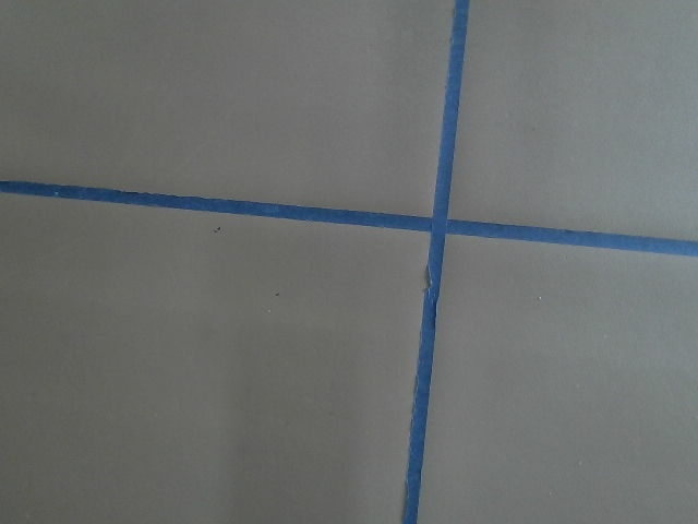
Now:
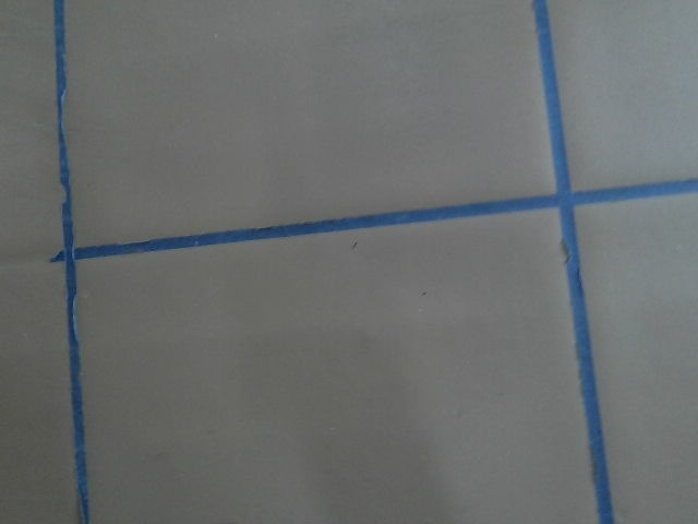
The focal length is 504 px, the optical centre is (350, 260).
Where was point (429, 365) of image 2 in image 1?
[267, 368]
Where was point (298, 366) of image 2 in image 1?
[135, 342]
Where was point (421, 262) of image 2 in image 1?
[281, 261]
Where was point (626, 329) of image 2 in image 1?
[470, 371]
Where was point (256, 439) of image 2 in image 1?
[78, 409]
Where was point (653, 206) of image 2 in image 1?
[525, 251]
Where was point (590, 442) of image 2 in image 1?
[410, 479]
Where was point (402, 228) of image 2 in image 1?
[270, 222]
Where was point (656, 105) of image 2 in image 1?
[551, 146]
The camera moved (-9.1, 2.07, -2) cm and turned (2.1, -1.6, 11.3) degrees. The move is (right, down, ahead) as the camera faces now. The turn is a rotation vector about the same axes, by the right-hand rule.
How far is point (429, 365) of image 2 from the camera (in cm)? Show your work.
In image 1: (267, 368)
Lens distortion: small
With the camera's turn undone = (267, 368) rotated by (-2.1, 1.6, -11.3) degrees = (305, 400)
Parallax in x = 305 - 429 = -124 px
Pixels from centre = 305 - 350 = -45 px
Depth = (focal length * move right - pixels from centre * move ahead) / parallax = (504 * (-9.1) - (-45) * (-2)) / (-124) = (-4586.4 - 90) / (-124) = -4676.4 / (-124) = 37.7 cm
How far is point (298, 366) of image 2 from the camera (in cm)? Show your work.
In image 1: (135, 342)
Lens distortion: small
With the camera's turn undone = (135, 342) rotated by (-2.1, 1.6, -11.3) degrees = (172, 399)
Parallax in x = 172 - 298 = -126 px
Pixels from centre = 172 - 350 = -178 px
Depth = (focal length * move right - pixels from centre * move ahead) / parallax = (504 * (-9.1) - (-178) * (-2)) / (-126) = (-4586.4 - 356) / (-126) = -4942.4 / (-126) = 39.2 cm
